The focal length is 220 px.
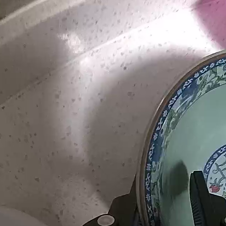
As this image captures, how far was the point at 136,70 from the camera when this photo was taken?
0.192 metres

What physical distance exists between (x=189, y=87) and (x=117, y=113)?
0.269 ft

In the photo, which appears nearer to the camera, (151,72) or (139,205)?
(139,205)

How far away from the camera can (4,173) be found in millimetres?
166

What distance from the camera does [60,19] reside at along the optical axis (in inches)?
5.95

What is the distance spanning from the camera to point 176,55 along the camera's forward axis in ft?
0.644

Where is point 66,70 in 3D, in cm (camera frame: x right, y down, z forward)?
(-4.3, -3.8, 19.1)

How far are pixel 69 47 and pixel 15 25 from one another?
0.052 meters

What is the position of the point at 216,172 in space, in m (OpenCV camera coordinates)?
(0.067, 0.039, 0.128)

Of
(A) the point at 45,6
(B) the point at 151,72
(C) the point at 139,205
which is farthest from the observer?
(B) the point at 151,72

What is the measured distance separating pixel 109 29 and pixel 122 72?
0.040 metres

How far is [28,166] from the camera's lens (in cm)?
16.8

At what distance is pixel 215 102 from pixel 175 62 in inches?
3.16

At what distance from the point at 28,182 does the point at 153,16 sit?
7.20 inches

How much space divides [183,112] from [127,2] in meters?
0.104

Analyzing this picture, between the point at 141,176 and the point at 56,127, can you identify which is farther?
the point at 56,127

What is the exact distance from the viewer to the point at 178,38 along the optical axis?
201mm

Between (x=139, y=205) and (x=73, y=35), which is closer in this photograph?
(x=139, y=205)

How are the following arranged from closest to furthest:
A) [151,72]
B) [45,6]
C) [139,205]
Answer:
[139,205] < [45,6] < [151,72]

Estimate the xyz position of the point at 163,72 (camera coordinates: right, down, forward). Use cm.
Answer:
(4.4, -3.7, 19.1)

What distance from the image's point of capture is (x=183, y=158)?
0.126m

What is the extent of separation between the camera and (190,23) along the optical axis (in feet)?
0.678

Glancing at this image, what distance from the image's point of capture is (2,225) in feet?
0.411
